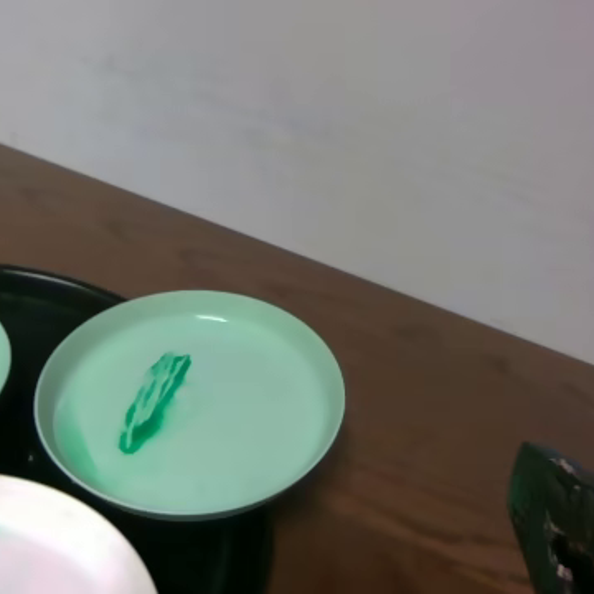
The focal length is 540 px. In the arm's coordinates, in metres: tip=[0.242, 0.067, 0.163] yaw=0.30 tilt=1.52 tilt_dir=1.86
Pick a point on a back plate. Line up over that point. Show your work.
Back plate: at (190, 401)
Where the gripper would land: below the image
Gap right in the image ≈ 0.000 m
Gap up in the image ≈ 0.198 m
Image right, in the arm's axes = (cos(yaw), sin(yaw)) = (cos(0.30), sin(0.30)) = (0.955, 0.296)
Image up, in the arm's axes = (-sin(yaw), cos(yaw)) = (-0.296, 0.955)
Move = gap right · image right + gap up · image up = 0.000 · (0.955, 0.296) + 0.198 · (-0.296, 0.955) = (-0.059, 0.189) m
New position = tip + move = (0.242, 0.067) + (-0.059, 0.189) = (0.183, 0.256) m
Length of the move = √((-0.059)² + 0.189²) = 0.198 m
Lined up before moving (within 0.02 m)? 0.198 ≥ 0.02, so no
